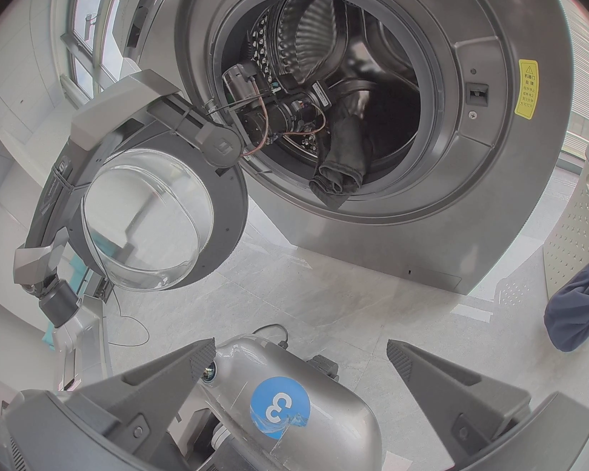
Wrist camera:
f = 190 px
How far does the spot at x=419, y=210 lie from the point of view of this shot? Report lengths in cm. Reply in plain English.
The estimated depth of the spot at x=419, y=210 from the camera is 25.5 cm.
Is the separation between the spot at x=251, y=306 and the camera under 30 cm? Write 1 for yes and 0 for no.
0
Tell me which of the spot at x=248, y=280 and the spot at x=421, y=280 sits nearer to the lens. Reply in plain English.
In the depth comparison of the spot at x=248, y=280 and the spot at x=421, y=280, the closer one is the spot at x=421, y=280.
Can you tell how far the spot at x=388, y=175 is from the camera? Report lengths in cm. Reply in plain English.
Looking through the camera, the spot at x=388, y=175 is about 24.1 cm away.
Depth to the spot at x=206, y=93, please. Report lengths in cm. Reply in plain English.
The scene depth at the spot at x=206, y=93 is 26.0 cm.
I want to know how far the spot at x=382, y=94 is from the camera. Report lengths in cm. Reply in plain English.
From the lens, the spot at x=382, y=94 is about 36.3 cm away.
